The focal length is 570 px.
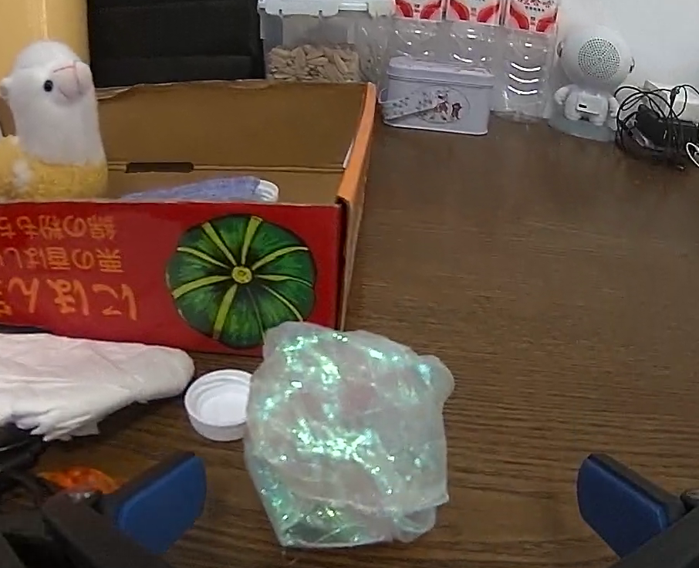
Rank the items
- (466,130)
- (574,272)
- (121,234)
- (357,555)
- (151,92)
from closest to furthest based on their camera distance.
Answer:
(357,555)
(121,234)
(574,272)
(151,92)
(466,130)

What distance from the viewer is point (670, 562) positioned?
0.062 m

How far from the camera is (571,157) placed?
0.514 m

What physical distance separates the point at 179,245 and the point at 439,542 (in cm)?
13.8

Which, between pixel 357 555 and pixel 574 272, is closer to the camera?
pixel 357 555

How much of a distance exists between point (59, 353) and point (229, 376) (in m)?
0.073

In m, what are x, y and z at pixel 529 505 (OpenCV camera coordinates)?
(0.059, 0.073, 0.173)

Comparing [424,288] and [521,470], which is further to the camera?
[424,288]

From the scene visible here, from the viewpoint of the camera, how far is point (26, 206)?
201 mm

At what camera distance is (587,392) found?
0.222 m

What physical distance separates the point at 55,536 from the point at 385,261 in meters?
0.252

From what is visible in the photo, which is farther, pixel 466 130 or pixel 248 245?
pixel 466 130

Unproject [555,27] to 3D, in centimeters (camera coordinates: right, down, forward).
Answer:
(21.7, -28.3, 55.2)

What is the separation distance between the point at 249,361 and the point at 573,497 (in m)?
0.136

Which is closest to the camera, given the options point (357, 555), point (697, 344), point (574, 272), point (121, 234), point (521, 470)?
point (357, 555)

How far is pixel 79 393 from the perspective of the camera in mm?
179

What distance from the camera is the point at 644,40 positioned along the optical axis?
0.576m

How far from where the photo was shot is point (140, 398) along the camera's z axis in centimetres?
19.3

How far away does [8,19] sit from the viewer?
437 mm

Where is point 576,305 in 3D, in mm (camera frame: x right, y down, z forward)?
(117, 10, 281)

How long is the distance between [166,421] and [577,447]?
6.05 inches

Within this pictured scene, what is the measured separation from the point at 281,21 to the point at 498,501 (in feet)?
1.628

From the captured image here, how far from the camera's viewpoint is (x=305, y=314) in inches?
8.70
